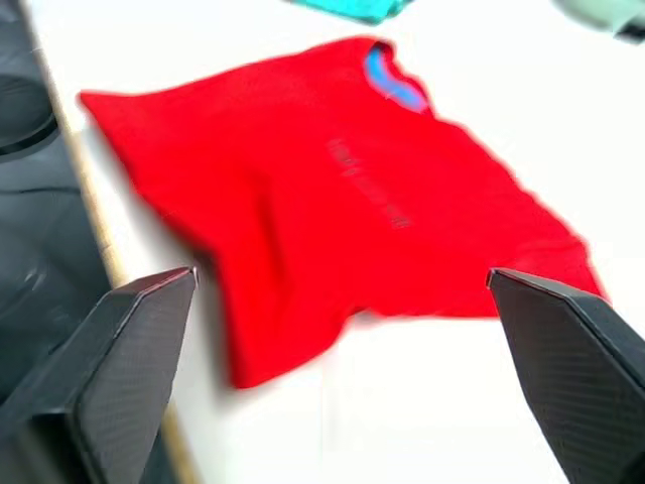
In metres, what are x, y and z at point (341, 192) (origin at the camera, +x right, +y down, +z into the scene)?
(0.010, -0.026, 0.213)

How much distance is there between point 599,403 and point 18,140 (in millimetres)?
1084

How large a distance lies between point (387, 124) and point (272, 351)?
6.94 inches

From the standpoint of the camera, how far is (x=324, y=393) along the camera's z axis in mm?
157

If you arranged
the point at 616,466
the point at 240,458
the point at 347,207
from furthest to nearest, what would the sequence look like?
the point at 347,207 → the point at 240,458 → the point at 616,466

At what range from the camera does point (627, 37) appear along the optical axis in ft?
1.519

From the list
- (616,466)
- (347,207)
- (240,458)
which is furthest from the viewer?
(347,207)

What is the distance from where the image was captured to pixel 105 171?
0.196 m

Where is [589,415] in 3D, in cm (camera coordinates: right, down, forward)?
(4.5, 2.9, 6.6)

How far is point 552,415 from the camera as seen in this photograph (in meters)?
0.075

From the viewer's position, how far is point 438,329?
0.594 ft

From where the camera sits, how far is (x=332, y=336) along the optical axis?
16.5 cm

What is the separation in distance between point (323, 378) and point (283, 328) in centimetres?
2.6

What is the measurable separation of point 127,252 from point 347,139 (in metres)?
0.140

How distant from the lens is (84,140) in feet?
0.684

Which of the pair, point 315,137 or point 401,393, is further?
point 315,137

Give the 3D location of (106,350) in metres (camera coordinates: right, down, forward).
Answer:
(-0.033, 0.017, 0.060)

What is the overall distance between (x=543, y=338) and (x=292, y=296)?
103 mm

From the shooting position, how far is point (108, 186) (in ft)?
0.629

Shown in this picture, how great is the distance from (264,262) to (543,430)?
122 mm

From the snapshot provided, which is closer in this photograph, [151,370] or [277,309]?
[151,370]

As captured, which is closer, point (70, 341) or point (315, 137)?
point (70, 341)

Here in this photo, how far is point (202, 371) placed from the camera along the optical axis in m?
0.152
